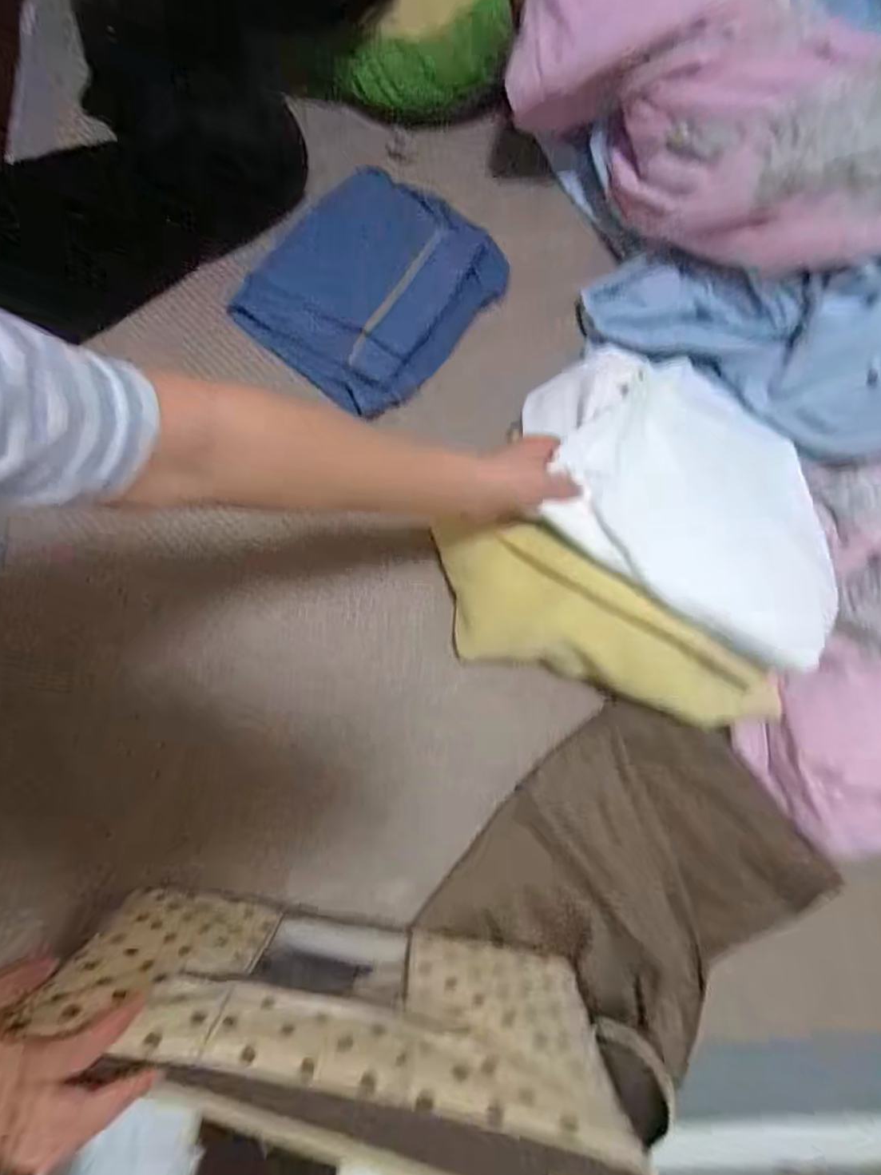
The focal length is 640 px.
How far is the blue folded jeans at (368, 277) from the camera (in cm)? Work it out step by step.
Endpoints: (447, 203), (297, 375)
Physical size ≈ 25.7 cm
Size in the image = √((447 − 297)² + (375 − 203)²) = 228 px
Distance from the camera = focal length × physical size ÷ size in the image = 640 × 25.7 ÷ 228 = 72.1 cm
